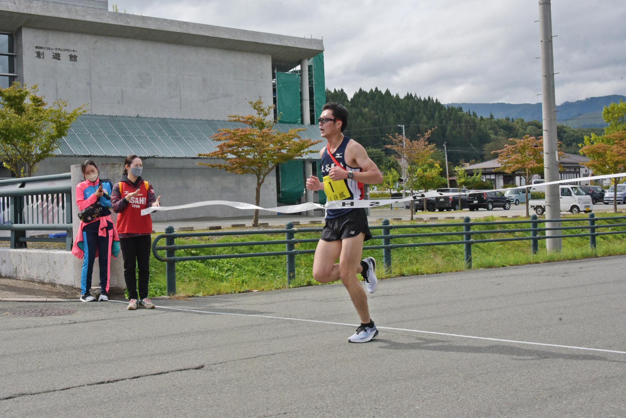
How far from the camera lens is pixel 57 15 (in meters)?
32.5

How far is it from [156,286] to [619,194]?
4816 cm

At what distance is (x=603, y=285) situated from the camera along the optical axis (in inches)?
368

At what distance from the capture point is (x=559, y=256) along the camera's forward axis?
14461 mm

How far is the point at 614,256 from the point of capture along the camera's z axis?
50.1 feet

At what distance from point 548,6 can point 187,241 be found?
13.4m

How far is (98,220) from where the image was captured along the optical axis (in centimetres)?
844

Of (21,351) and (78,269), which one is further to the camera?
(78,269)

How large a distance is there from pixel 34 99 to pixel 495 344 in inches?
1054

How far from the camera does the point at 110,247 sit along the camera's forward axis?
8656mm

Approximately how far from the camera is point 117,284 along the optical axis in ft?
29.1

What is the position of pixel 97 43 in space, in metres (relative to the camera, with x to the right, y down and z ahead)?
(-12.38, -9.47, 34.81)

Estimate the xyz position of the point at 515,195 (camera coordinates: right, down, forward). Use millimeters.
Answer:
(17209, -1158, 51625)

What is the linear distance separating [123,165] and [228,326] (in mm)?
3808

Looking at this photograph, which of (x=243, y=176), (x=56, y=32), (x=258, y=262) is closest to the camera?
(x=258, y=262)

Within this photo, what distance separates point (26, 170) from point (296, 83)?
20.9 m

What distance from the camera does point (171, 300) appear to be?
343 inches

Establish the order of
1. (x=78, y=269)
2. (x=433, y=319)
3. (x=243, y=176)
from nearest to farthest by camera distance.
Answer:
(x=433, y=319), (x=78, y=269), (x=243, y=176)

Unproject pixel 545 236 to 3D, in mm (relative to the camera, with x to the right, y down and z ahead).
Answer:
(5624, 664, 14711)

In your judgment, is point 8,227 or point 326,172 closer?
point 326,172

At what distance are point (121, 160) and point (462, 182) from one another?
42005 millimetres

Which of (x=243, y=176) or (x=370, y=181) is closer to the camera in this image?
(x=370, y=181)

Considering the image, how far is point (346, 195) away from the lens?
5547 millimetres
